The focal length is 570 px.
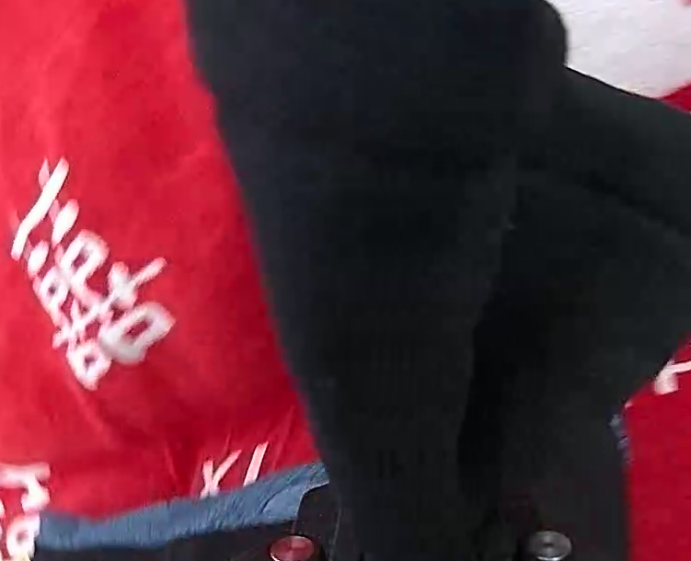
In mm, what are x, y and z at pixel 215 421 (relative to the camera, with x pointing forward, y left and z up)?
(423, 102, -108)

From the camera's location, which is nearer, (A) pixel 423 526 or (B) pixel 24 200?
(A) pixel 423 526

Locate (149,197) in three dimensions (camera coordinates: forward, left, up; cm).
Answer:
(29.2, 10.7, 4.5)

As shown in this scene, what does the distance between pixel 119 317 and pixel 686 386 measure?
1.098 ft

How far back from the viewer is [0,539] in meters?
0.59

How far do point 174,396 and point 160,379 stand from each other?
0.069ft

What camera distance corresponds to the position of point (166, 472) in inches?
18.41

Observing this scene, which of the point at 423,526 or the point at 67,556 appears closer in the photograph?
the point at 423,526

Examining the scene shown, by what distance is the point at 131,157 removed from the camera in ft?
0.92

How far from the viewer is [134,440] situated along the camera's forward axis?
471 mm

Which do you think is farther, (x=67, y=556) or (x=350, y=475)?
(x=67, y=556)

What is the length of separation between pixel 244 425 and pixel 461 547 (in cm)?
35.6

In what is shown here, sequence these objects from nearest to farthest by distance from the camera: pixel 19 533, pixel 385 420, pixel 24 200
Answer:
pixel 385 420, pixel 24 200, pixel 19 533

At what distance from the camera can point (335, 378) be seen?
70mm

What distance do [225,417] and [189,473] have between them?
7.0 cm

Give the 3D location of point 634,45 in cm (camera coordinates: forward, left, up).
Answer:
(18.1, -10.6, 9.0)

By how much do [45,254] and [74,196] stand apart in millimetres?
61

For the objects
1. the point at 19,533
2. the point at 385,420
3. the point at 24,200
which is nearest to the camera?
the point at 385,420

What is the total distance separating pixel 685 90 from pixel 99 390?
443 mm

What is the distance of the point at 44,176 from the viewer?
0.983 feet

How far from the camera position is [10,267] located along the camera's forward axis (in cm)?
35.8

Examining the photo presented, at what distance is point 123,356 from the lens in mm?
388

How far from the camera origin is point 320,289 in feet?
0.22
